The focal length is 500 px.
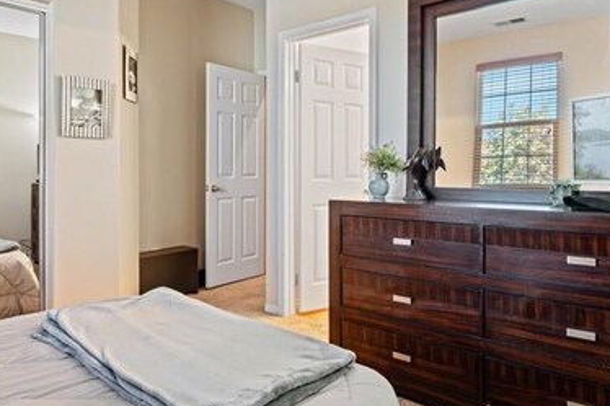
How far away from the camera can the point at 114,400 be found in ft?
3.94

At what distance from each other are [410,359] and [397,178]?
1.16 metres

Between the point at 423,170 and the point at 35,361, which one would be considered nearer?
the point at 35,361

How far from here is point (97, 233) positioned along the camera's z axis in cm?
336

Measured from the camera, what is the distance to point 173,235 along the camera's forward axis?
15.6ft

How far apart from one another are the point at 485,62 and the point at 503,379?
5.25ft

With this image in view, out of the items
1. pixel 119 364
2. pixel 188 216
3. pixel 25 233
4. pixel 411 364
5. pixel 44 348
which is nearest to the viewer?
pixel 119 364

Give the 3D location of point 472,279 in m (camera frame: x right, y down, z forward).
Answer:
(0.72, 0.33, 2.22)

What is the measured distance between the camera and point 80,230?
3.26 metres

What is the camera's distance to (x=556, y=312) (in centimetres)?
201

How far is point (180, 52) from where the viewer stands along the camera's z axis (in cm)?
467

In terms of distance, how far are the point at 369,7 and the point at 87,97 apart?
197 centimetres

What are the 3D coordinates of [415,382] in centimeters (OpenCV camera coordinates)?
(52, 84, 243)

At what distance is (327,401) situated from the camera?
1.24m

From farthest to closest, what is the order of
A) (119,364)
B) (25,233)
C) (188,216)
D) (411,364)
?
(188,216) → (25,233) → (411,364) → (119,364)

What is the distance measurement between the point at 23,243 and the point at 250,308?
69.9 inches

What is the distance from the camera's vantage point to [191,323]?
5.36ft

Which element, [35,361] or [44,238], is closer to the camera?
[35,361]

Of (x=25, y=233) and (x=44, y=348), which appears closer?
(x=44, y=348)

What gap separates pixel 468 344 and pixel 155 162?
10.7ft

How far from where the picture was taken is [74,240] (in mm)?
3231

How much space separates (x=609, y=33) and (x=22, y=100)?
3213mm

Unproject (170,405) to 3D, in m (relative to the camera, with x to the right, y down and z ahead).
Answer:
(-0.29, 0.43, 1.09)
